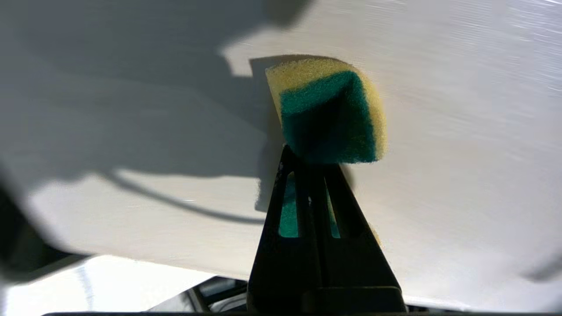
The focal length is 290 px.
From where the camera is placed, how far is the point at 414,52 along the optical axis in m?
0.12
